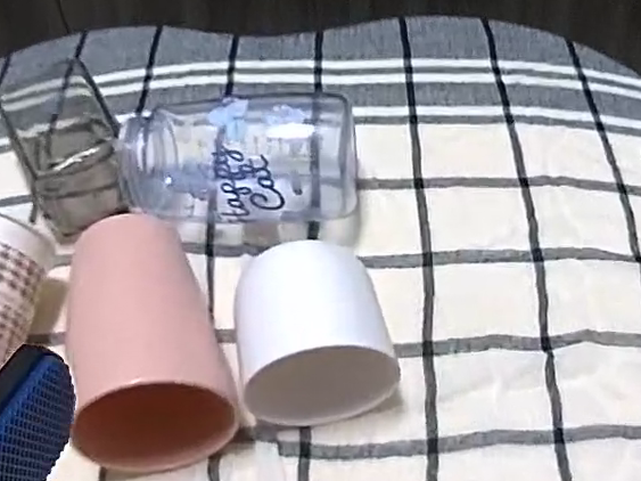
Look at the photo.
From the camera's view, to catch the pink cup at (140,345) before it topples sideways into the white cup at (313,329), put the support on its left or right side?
right
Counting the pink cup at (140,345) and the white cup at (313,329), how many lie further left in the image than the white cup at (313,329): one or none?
one
